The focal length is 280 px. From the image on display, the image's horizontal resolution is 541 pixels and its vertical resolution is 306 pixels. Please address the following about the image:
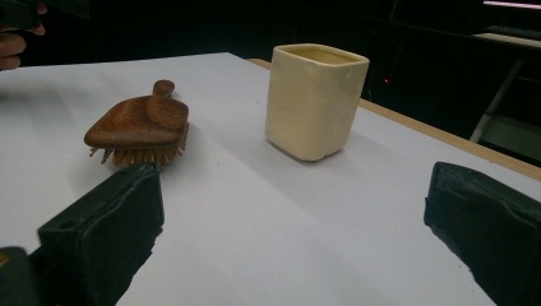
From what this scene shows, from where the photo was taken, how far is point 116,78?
0.469 meters

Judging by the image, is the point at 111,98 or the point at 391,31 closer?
the point at 111,98

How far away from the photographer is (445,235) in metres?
0.077

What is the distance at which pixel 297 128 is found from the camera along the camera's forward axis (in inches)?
11.28

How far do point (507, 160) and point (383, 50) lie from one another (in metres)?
1.605

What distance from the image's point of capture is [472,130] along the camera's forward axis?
145.6 cm

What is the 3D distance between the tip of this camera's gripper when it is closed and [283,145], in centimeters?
20.0

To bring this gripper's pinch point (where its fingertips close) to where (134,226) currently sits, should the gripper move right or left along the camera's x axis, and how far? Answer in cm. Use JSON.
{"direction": "left", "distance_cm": 4.4}

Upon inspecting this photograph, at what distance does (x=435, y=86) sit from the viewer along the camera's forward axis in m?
1.492

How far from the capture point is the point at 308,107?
0.269m

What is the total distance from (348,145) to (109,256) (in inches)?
12.77

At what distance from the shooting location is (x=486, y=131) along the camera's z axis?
140.3cm

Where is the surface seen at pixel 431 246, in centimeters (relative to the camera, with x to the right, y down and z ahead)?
(12.9, 7.5, 22.0)

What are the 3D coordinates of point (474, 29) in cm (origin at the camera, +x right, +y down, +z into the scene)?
(96.5, -58.2, 130.1)

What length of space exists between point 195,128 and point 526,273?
334mm

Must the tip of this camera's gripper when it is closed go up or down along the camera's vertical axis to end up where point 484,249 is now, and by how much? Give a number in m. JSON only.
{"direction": "down", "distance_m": 0.017}

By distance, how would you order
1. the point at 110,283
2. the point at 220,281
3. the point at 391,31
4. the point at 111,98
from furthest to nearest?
the point at 391,31 > the point at 111,98 > the point at 220,281 > the point at 110,283

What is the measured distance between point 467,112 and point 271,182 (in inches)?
62.68

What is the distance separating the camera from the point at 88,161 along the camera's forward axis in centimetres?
27.2

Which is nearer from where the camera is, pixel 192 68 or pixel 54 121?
pixel 54 121

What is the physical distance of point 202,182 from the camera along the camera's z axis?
261 mm

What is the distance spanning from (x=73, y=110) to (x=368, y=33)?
1474 mm

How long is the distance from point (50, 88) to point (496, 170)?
0.616 m

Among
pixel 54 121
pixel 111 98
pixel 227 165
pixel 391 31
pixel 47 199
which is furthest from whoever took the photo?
pixel 391 31

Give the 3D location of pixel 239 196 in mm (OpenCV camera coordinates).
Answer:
(-28, 40, 250)

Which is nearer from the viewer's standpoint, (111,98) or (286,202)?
(286,202)

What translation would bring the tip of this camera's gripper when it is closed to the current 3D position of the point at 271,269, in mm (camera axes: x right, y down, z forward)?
(-8, 74, 77)
